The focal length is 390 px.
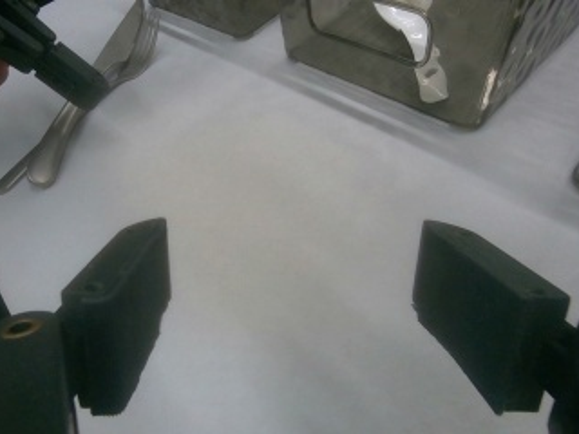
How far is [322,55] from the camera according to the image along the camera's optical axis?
267mm

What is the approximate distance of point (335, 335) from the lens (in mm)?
172

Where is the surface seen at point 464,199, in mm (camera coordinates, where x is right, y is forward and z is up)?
(87, 205, 9)

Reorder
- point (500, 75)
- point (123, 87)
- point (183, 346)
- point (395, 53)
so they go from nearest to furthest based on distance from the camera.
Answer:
point (183, 346)
point (500, 75)
point (395, 53)
point (123, 87)

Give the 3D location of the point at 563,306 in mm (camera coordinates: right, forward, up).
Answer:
(46, 70, -15)

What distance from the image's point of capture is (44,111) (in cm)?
30.5

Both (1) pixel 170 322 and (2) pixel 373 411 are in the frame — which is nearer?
(2) pixel 373 411

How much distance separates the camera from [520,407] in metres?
0.076

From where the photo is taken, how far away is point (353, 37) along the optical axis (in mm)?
249

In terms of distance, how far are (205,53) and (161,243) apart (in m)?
0.275

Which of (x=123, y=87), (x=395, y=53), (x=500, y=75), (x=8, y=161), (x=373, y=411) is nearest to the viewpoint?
(x=373, y=411)

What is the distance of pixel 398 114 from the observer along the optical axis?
0.247m

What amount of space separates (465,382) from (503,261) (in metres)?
0.095

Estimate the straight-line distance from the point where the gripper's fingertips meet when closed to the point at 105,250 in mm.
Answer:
50

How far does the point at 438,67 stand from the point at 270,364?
0.171 m

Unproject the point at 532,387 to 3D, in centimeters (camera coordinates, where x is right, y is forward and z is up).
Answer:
(4.4, 7.5, -3.1)

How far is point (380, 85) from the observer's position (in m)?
0.250

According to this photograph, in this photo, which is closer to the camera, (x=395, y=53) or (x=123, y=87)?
(x=395, y=53)

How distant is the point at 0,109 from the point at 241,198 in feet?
0.822

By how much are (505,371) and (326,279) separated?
11.5cm

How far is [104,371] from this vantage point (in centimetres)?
6.5

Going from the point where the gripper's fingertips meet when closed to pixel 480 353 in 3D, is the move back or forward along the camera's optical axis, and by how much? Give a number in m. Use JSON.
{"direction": "back", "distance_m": 0.031}

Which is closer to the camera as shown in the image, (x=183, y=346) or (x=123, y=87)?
(x=183, y=346)

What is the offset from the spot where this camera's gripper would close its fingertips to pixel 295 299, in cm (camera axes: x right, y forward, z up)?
(0.3, 7.1, -3.2)

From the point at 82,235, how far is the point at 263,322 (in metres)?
0.124

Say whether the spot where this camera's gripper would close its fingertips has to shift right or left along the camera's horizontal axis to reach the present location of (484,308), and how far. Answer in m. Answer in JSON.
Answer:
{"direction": "right", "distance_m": 0.038}

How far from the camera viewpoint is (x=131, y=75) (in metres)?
0.316
